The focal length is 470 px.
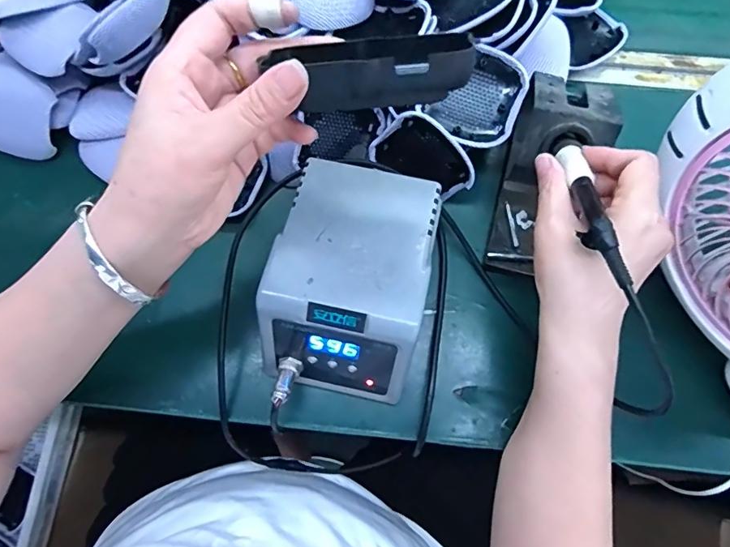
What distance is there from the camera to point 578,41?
46.8 cm

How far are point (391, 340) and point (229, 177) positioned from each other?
14.6cm

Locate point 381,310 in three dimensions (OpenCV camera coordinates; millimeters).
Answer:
(11, 25, 311)

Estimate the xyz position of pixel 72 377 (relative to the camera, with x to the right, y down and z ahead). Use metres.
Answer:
(-0.199, 0.071, 0.318)

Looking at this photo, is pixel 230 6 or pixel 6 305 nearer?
pixel 230 6

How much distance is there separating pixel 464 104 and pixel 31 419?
1.314 ft

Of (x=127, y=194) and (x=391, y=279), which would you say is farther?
(x=391, y=279)

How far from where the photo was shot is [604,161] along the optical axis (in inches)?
12.72

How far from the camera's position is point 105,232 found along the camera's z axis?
245 mm

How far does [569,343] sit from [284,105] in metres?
0.23

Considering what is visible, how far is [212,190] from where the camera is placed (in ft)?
0.80

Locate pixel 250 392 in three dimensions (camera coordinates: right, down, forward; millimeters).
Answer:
(-97, 100, 393)

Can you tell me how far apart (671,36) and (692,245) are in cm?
27.0

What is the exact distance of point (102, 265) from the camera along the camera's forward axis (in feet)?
0.87

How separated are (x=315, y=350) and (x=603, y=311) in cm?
19.8

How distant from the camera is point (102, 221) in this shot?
24.5 cm

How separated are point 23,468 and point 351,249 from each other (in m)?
0.63

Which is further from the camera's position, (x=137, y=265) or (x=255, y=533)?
(x=255, y=533)

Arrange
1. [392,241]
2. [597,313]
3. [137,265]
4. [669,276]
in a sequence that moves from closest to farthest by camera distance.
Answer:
1. [137,265]
2. [597,313]
3. [392,241]
4. [669,276]

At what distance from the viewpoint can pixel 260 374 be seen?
0.39 metres

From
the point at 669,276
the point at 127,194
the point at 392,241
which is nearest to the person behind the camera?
the point at 127,194

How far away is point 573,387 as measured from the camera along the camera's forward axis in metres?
0.30

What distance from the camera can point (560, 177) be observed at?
12.78 inches
